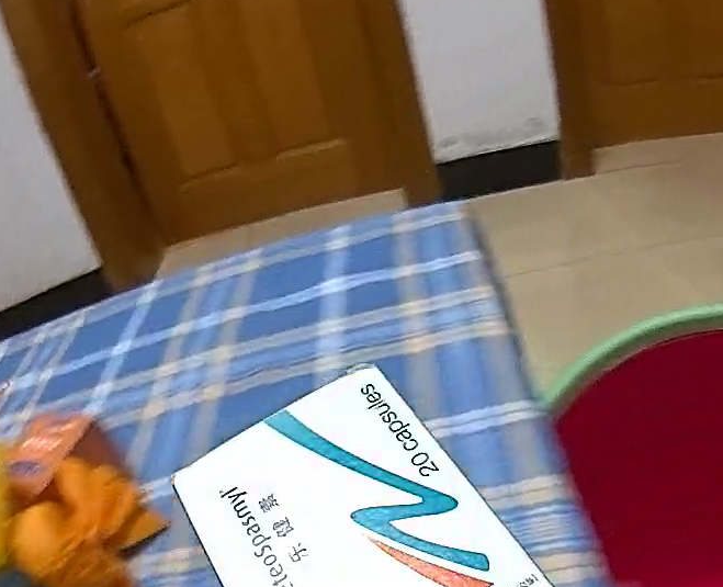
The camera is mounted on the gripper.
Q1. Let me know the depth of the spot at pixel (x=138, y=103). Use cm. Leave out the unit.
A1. 198.8

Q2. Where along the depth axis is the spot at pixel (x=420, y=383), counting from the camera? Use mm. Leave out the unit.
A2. 321

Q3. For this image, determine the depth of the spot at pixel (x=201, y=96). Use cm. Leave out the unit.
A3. 198.1

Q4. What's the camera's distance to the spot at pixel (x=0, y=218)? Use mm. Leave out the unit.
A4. 1815

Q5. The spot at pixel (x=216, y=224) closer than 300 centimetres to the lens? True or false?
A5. true

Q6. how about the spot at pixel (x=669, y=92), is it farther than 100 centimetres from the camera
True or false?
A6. true

